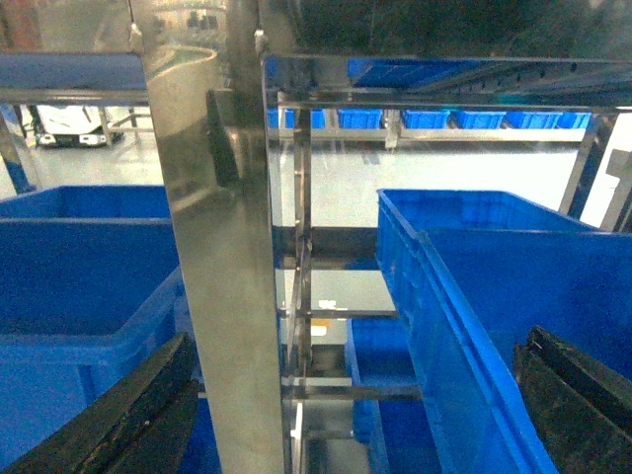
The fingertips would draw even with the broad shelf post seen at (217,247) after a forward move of 5.3 centimetres.
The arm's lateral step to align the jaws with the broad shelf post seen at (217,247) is 4.8 centimetres to the left.
